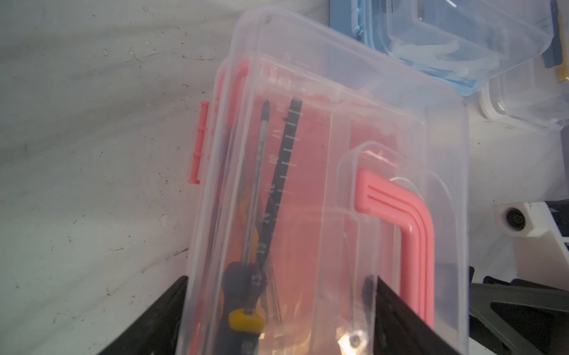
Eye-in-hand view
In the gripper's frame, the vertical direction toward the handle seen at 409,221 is up.
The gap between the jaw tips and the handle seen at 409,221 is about 6.8 centimeters.
